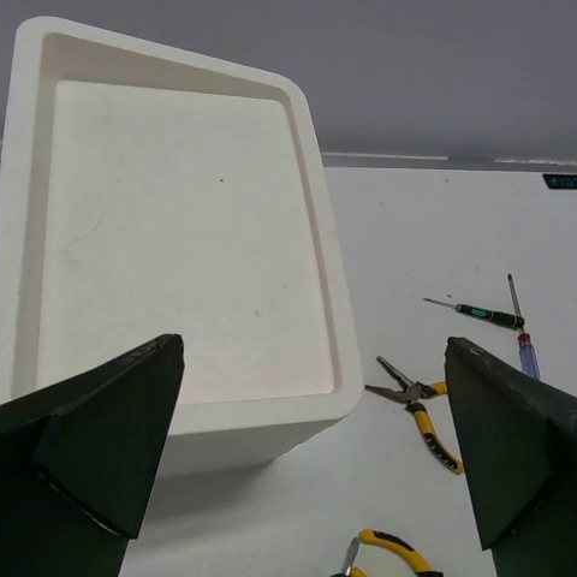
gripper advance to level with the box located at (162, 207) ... 16cm.
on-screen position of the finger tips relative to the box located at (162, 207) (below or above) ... Below.
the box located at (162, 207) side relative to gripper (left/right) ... Left.
